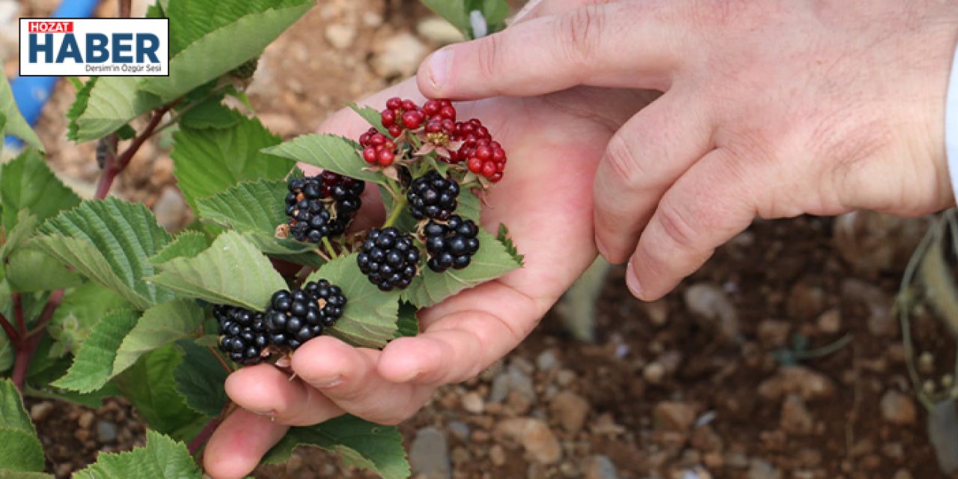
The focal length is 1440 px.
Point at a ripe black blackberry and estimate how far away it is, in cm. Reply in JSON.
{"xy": [303, 312], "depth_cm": 45.6}
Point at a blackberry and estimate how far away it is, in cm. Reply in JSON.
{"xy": [317, 203], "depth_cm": 48.6}
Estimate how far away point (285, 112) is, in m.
0.810
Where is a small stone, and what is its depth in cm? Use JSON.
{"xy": [797, 384], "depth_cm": 74.2}
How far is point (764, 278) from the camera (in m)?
0.801
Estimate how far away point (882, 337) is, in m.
0.771
